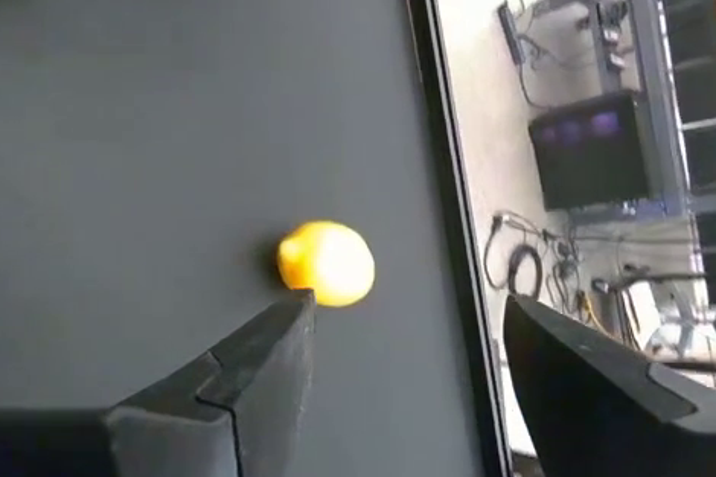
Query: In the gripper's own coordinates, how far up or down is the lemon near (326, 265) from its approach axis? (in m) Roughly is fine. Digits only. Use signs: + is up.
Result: -0.07
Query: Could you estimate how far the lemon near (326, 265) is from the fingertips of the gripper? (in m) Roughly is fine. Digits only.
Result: 0.20
